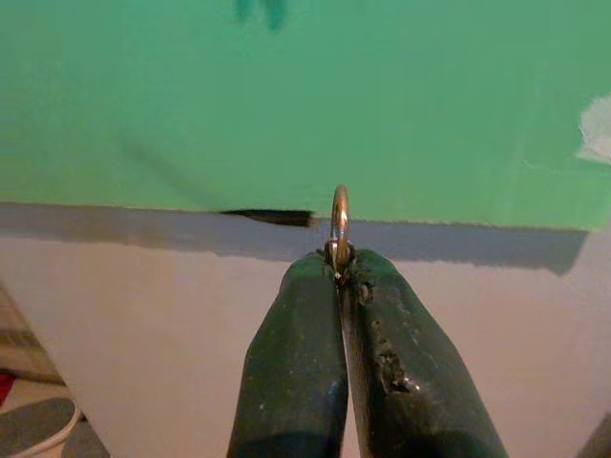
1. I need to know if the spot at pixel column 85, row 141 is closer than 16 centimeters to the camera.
No
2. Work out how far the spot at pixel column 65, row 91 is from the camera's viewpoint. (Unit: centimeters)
About 31 centimeters
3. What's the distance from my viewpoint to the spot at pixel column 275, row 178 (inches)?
About 12 inches
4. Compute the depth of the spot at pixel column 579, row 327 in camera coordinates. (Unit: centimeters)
About 36 centimeters
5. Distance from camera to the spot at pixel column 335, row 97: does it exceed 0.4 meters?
No
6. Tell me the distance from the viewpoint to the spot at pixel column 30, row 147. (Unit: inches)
About 13 inches
